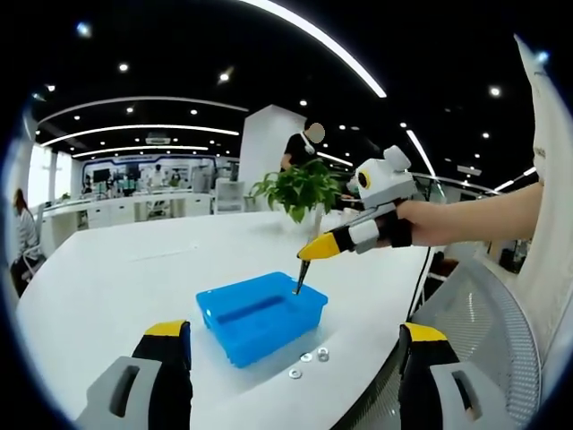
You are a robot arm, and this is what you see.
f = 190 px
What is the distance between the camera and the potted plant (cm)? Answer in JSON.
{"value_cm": 72.5}
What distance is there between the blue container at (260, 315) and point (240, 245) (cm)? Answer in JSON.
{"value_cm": 38.3}
